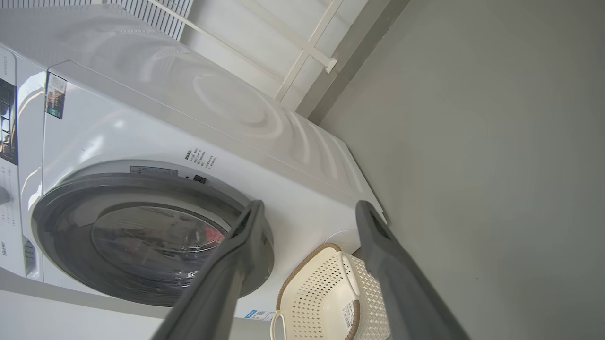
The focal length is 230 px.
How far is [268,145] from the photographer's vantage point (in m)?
0.459

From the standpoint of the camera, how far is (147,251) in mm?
566

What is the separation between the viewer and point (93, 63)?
337 mm

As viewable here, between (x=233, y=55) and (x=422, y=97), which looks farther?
(x=233, y=55)

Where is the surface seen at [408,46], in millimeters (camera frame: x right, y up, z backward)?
(341, 387, -719)

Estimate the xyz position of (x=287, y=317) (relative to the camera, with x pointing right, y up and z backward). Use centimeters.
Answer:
(-3.3, -37.4, -57.9)

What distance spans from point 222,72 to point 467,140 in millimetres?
604

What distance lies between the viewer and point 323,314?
62.0 cm

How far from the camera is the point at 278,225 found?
19.35 inches

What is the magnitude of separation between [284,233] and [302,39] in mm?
807

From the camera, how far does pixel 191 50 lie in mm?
603

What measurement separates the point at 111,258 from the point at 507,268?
75.4cm

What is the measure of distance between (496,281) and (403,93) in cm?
50.9

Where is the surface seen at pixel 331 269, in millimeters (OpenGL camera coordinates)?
(80, -257, -592)

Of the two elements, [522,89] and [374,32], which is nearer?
[522,89]

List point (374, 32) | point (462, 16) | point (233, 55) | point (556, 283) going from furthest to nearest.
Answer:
point (233, 55)
point (374, 32)
point (462, 16)
point (556, 283)

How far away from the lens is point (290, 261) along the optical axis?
579 mm

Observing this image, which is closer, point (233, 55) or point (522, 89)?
point (522, 89)

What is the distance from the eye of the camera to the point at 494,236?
0.365 m

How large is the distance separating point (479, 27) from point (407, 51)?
0.220 meters

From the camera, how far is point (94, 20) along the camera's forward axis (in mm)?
437

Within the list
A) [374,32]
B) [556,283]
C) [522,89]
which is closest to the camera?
[556,283]

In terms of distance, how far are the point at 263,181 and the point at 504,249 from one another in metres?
0.401
